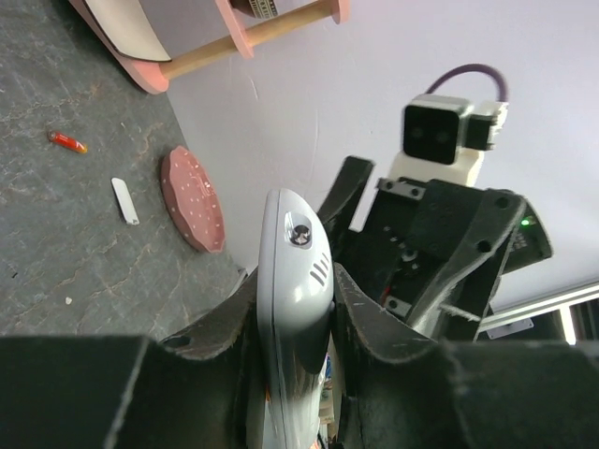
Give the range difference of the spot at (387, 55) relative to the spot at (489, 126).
The depth gap between the spot at (489, 126) and the farther spot at (387, 55) is 49.3 centimeters.
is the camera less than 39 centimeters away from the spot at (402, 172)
Yep
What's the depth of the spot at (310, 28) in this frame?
The estimated depth of the spot at (310, 28) from the camera is 72.1 centimeters.
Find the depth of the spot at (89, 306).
The photo places the spot at (89, 306) at a depth of 34.0 centimeters.
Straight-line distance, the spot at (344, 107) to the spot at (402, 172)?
The distance of the spot at (344, 107) from the spot at (402, 172) is about 52.7 centimeters.
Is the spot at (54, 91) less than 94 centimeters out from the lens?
Yep
